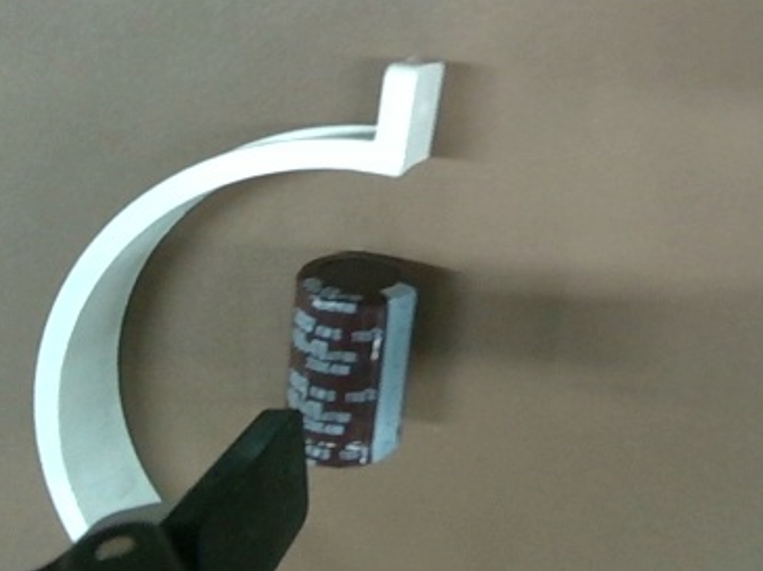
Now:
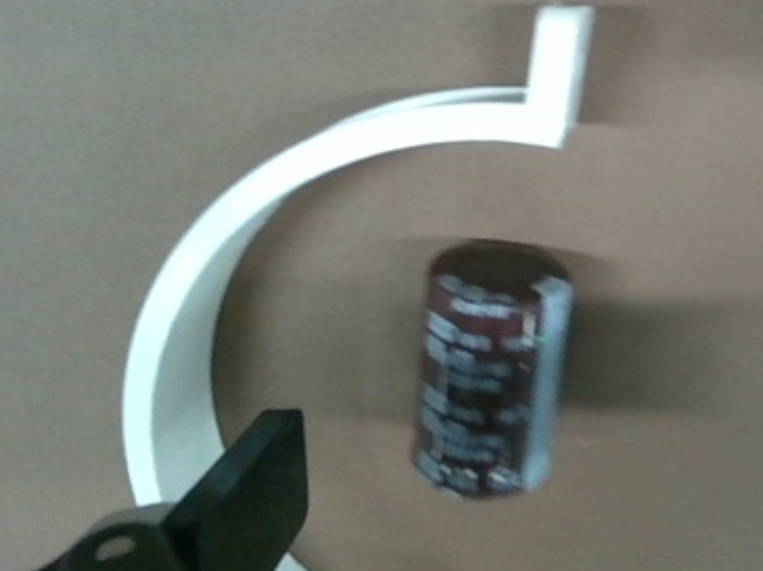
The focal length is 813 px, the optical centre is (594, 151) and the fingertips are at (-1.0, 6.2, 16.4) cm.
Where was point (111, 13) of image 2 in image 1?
[45, 52]
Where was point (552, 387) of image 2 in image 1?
[398, 373]
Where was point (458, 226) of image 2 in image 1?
[331, 239]
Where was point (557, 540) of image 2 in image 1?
[410, 511]
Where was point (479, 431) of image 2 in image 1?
[332, 409]
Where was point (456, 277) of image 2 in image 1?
[318, 280]
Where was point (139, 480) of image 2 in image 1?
[46, 452]
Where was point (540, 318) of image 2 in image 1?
[386, 316]
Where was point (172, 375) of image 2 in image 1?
[81, 361]
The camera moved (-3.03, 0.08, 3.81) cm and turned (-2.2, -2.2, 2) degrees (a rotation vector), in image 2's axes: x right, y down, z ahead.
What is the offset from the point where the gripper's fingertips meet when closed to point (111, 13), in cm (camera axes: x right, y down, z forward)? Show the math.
In image 1: (45, 52)
Lens distortion: small
Corrected for the turn = (45, 52) rotated by (2.2, 2.2, -2) degrees = (83, 41)
Shift in x = 83 − 111 = -28 px
Pixels from centre = 83 − 594 = -511 px
Depth = (focal length × move right − pixels from centre × move ahead) / shift = (813 × (-3.03) − (-511) × 3.81) / (-28) = (-2463.39 − (-1946.91)) / (-28) = -516.48 / (-28) = 18.4 cm
Right of the camera = (x − centre x) × depth / focal length = (111 − 594) × 18.4 / 813 = -10.9 cm
Down from the camera = (y − centre y) × depth / focal length = (13 − 151) × 18.4 / 813 = -3.1 cm
Offset = (right, down, depth) − fingertips = (-10.9, -3.1, 18.4) − (-1.0, 6.2, 16.4) = (-9.9, -9.3, 2.0) cm
Between the fingers? no
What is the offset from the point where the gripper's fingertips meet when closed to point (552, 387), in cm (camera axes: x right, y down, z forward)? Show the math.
In image 1: (398, 373)
Lens distortion: small
Corrected for the turn = (398, 373) rotated by (2.2, 2.2, -2) degrees = (440, 344)
Shift in x = 440 − 552 = -112 px
Pixels from centre = 440 − 594 = -154 px
Depth = (focal length × move right − pixels from centre × move ahead) / shift = (813 × (-3.03) − (-154) × 3.81) / (-112) = (-2463.39 − (-586.74)) / (-112) = -1876.65 / (-112) = 16.8 cm
Right of the camera = (x − centre x) × depth / focal length = (552 − 594) × 16.8 / 813 = -0.9 cm
Down from the camera = (y − centre y) × depth / focal length = (387 − 151) × 16.8 / 813 = 4.9 cm
Offset = (right, down, depth) − fingertips = (-0.9, 4.9, 16.8) − (-1.0, 6.2, 16.4) = (0.1, -1.3, 0.4) cm
Between the fingers? maybe
